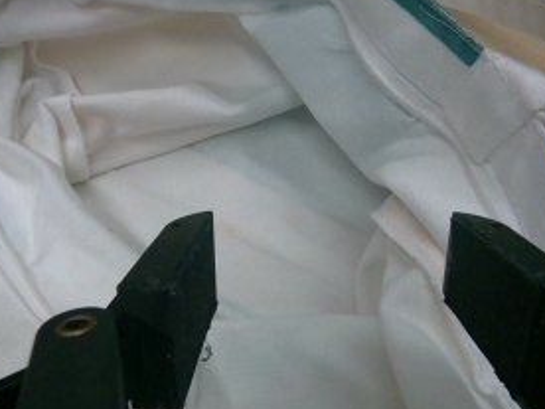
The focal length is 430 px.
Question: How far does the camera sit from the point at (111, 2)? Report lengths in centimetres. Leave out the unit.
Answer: 23.3

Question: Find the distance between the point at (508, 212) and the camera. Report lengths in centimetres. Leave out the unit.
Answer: 14.4

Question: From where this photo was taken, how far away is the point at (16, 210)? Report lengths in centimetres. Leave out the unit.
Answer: 20.8

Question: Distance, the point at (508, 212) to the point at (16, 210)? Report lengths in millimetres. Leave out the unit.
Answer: 212

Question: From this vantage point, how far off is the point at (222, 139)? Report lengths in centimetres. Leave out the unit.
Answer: 25.8

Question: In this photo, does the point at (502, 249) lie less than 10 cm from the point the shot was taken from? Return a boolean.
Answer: True

